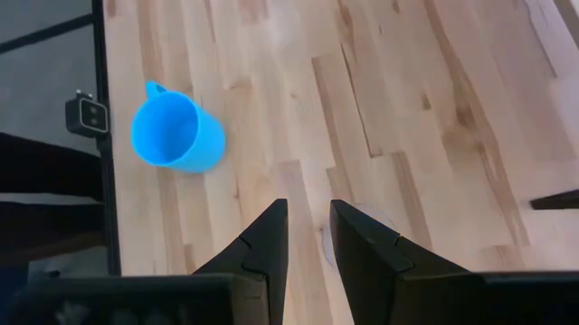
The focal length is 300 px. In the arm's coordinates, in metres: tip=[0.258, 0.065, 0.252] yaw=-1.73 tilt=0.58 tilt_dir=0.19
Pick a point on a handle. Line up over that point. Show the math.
Handle: at (156, 89)
Going straight down, the gripper lands at: (343, 216)
Offset right in the picture ≈ -0.215 m
Offset up in the picture ≈ 0.150 m
Picture right, in the arm's axes = (cos(yaw), sin(yaw)) = (cos(-1.73), sin(-1.73)) = (-0.159, -0.987)
Picture up, in the arm's axes = (-sin(yaw), cos(yaw)) = (0.987, -0.159)
Move = offset right × picture right + offset up × picture up = -0.215 × (-0.159, -0.987) + 0.150 × (0.987, -0.159) = (0.182, 0.188) m
Target = tip + move = (0.258, 0.065) + (0.182, 0.188) = (0.440, 0.253) m
Length of the move = √(0.182² + 0.188²) = 0.262 m
Already lined up (within 0.02 m)? 0.262 ≥ 0.02, so no
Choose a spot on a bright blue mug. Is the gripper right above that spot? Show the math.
Bright blue mug: at (177, 134)
Going straight down, the gripper lands at: (343, 216)
Offset right in the picture ≈ -0.219 m
Offset up in the picture ≈ 0.109 m
Picture right, in the arm's axes = (cos(yaw), sin(yaw)) = (cos(-1.73), sin(-1.73)) = (-0.159, -0.987)
Picture up, in the arm's axes = (-sin(yaw), cos(yaw)) = (0.987, -0.159)
Move = offset right × picture right + offset up × picture up = -0.219 × (-0.159, -0.987) + 0.109 × (0.987, -0.159) = (0.142, 0.199) m
Target = tip + move = (0.258, 0.065) + (0.142, 0.199) = (0.400, 0.264) m
Length of the move = √(0.142² + 0.199²) = 0.244 m
Lined up (within 0.02 m)? 0.244 ≥ 0.02, so no
